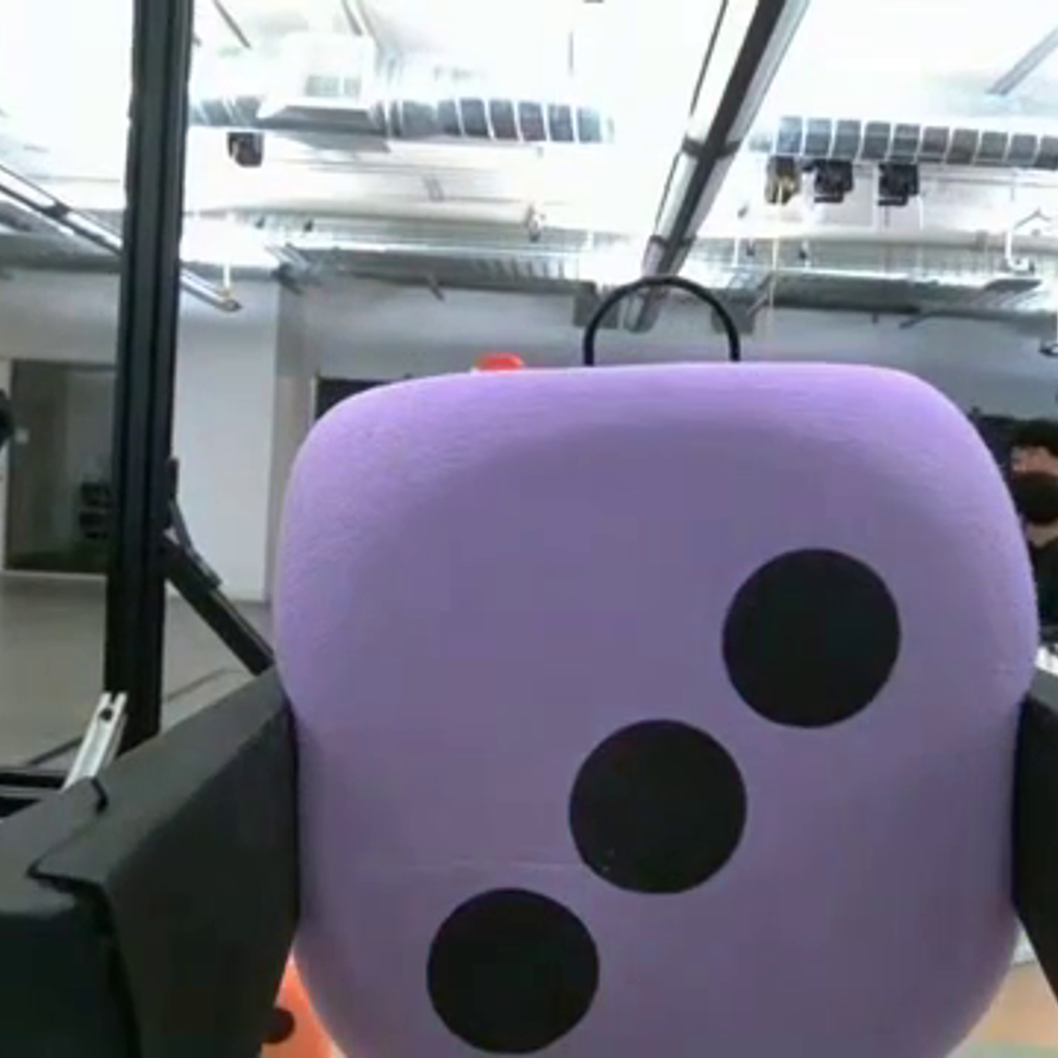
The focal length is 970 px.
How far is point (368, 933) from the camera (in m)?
0.092
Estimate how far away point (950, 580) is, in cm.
9.2
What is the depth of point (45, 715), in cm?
362.0
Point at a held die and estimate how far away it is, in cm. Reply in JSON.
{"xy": [653, 721], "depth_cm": 9.1}
